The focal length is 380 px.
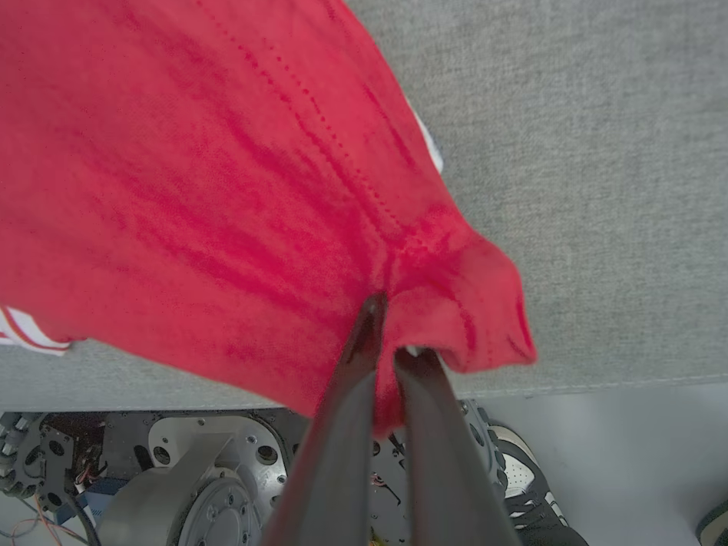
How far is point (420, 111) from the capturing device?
4.22 inches

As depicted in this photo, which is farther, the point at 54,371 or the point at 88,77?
the point at 54,371

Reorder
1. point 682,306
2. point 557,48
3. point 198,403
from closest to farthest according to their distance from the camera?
point 557,48 → point 682,306 → point 198,403

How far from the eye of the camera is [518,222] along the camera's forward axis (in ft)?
0.378

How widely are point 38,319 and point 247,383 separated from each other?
87 mm

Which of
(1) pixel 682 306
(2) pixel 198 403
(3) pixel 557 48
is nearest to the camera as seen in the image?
(3) pixel 557 48

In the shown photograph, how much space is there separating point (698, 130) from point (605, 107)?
0.091ft

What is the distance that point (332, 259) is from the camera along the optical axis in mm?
115

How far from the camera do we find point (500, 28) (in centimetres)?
9.7

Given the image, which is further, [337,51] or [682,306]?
[682,306]

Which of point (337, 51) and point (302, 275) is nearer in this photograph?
point (337, 51)

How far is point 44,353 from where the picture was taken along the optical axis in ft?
0.542

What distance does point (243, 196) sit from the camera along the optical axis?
0.114 meters

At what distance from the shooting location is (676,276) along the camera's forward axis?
11.7 cm

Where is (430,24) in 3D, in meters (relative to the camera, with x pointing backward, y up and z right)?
(-0.099, 0.067, 0.018)

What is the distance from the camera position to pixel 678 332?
124mm

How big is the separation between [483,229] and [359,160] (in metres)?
0.044

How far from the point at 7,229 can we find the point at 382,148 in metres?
0.137

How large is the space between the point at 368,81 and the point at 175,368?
0.395ft

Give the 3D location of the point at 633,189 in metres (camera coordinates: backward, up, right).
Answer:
(-0.108, 0.025, 0.080)

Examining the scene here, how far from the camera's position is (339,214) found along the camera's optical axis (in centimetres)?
11.0

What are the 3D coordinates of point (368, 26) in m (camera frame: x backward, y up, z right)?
(-0.101, 0.067, 0.001)
